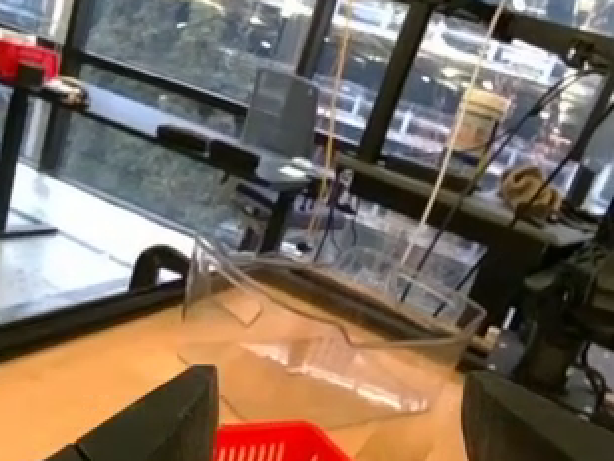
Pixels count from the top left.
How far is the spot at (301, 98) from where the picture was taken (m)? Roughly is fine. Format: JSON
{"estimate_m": 3.2}

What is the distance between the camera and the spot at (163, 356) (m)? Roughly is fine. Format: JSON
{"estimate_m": 0.5}

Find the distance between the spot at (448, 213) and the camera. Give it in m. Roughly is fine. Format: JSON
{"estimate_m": 1.2}

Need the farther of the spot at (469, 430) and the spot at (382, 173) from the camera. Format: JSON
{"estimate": "spot at (382, 173)"}

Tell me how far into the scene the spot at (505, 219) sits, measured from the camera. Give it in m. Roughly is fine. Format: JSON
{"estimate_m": 1.2}

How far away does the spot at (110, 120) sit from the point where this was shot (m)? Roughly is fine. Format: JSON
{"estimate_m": 2.3}

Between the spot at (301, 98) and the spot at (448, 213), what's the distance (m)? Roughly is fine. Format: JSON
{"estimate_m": 2.1}

